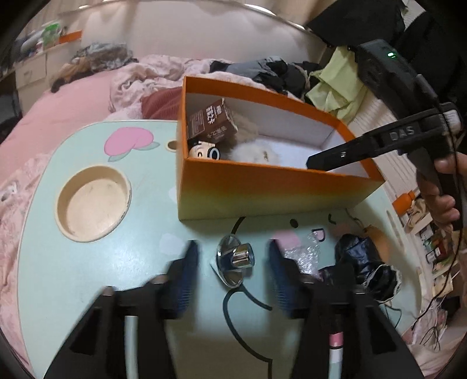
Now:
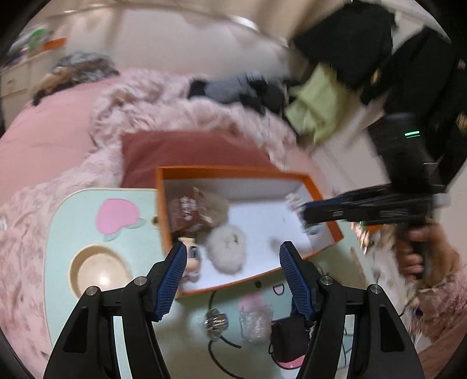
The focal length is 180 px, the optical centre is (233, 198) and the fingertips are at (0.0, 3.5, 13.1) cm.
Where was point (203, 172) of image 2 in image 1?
[233, 89]
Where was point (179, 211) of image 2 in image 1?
[202, 119]
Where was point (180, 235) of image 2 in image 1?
[200, 140]
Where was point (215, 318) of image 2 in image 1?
[234, 250]
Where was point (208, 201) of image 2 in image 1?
[235, 118]
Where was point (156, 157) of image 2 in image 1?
[177, 99]
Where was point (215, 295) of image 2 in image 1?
[240, 225]
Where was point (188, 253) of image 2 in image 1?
[207, 153]
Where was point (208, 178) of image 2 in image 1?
[237, 99]
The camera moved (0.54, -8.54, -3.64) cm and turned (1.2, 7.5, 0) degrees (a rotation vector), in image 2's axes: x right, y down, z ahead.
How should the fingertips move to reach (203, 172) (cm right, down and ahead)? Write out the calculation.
Match in image 1: (233, 89)
Lens distortion: too large to triangulate
Estimated depth ≈ 21.3 cm
Right of the camera = (x - centre x) * depth / focal length = (203 - 233) * 21.3 / 180 = -3.5 cm
Down from the camera = (y - centre y) * depth / focal length = (172 - 198) * 21.3 / 180 = -3.1 cm
Offset = (right, down, depth) - fingertips = (-3.5, -3.1, 21.3) - (0.0, 3.5, 13.1) = (-3.5, -6.6, 8.2) cm
Between the fingers? no
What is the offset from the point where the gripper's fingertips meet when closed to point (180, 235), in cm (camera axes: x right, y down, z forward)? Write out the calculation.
Match in image 1: (200, 140)
Lens distortion: small
With the camera's turn undone = (200, 140) rotated by (-1.2, -7.5, 0) degrees = (175, 142)
Disparity in y = 142 - 235 = -93 px
Pixels from centre = 142 - 198 = -56 px
Depth = (focal length * move down - pixels from centre * move ahead) / disparity = (180 * (-8.54) - (-56) * (-3.64)) / (-93) = (-1537.2 - 203.84) / (-93) = -1741.04 / (-93) = 18.7 cm
Right of the camera ≈ -5.7 cm
Down from the camera ≈ 4.0 cm
Offset = (right, down, depth) - fingertips = (-5.7, 4.0, 18.7) - (0.0, 3.5, 13.1) = (-5.7, 0.5, 5.6) cm
Between the fingers? no
